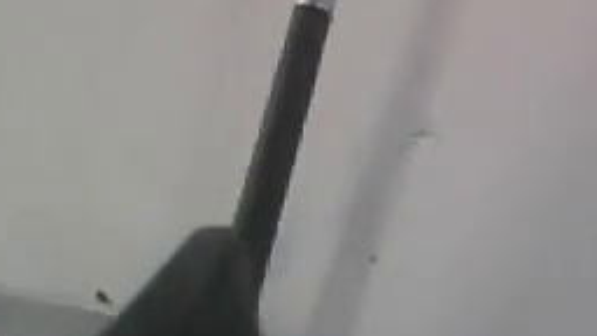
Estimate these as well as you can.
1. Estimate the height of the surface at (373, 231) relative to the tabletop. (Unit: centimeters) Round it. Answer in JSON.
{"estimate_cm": 0}
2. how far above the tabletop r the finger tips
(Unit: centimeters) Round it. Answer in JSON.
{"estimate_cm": 15}
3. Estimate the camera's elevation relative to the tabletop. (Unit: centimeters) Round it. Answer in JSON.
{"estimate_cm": 27}
